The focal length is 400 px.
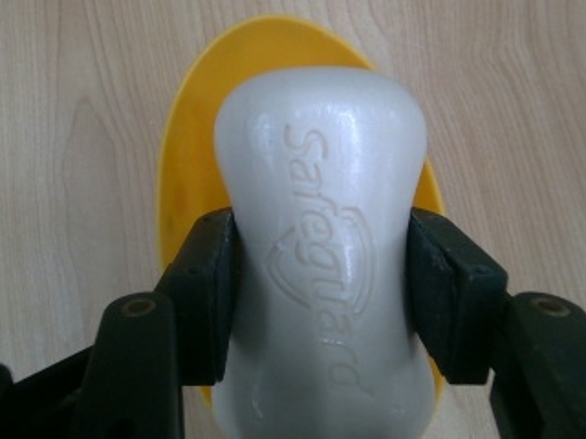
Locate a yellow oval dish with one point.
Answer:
[184,172]

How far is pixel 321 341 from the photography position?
68 mm

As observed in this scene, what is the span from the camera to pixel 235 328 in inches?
3.01

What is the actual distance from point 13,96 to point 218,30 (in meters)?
0.09

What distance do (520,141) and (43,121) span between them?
7.98 inches

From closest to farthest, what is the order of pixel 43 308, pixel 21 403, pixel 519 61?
pixel 21 403 → pixel 43 308 → pixel 519 61

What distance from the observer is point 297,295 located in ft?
0.22

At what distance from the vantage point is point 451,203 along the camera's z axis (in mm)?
166

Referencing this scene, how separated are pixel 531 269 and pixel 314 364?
0.442 feet

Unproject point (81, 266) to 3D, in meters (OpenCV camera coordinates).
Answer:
(-0.084, 0.019, 0.157)

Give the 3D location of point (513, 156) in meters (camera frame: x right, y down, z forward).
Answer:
(0.094, -0.027, 0.170)

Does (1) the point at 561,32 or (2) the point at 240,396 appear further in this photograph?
(1) the point at 561,32

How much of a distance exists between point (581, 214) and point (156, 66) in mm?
191

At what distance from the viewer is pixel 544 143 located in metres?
0.17

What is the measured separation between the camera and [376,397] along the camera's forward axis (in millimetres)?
68

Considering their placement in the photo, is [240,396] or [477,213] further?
[477,213]

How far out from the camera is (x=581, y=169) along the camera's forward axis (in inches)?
6.72

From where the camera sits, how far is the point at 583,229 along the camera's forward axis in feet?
0.55
